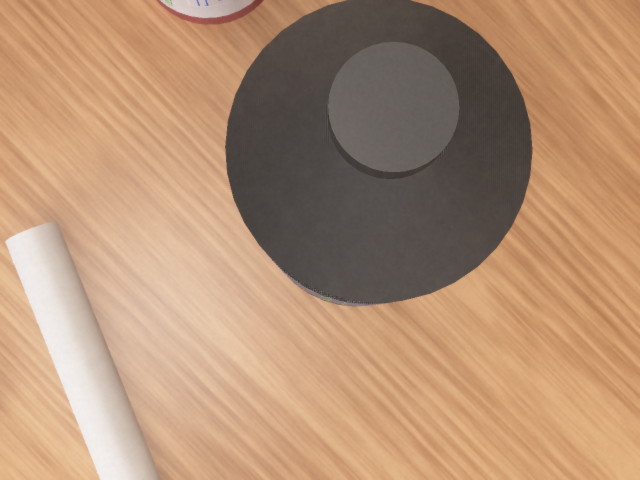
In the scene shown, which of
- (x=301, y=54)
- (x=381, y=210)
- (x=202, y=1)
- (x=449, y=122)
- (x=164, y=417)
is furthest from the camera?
(x=164, y=417)

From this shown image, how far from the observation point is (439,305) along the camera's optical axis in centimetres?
61.8

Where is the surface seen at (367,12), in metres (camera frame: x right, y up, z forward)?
(0.013, 0.063, 0.376)

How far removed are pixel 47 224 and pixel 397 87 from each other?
321 mm

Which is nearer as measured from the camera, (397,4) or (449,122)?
(449,122)

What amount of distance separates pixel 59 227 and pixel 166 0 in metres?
0.11

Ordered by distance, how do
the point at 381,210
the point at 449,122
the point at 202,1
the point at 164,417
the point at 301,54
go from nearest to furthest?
the point at 449,122 < the point at 381,210 < the point at 301,54 < the point at 202,1 < the point at 164,417

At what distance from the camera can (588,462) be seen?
2.014 feet

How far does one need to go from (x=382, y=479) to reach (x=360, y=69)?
0.34m

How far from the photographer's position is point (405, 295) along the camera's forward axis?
0.38 meters

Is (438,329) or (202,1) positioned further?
(438,329)

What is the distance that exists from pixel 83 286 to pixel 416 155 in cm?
32.5

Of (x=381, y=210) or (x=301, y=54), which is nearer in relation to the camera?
(x=381, y=210)

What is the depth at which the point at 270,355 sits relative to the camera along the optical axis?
617mm

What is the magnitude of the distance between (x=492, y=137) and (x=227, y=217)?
27.5 cm

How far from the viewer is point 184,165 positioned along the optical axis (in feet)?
2.04

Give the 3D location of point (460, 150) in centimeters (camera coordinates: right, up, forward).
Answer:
(3.5, 2.3, 34.2)

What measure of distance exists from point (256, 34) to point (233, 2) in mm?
35

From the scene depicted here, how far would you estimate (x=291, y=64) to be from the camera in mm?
366

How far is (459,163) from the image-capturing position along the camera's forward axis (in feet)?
1.13

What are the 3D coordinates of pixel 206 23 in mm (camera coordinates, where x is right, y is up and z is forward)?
(-52, 99, 622)

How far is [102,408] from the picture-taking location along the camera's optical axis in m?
0.59

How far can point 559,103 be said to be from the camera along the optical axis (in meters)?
0.62
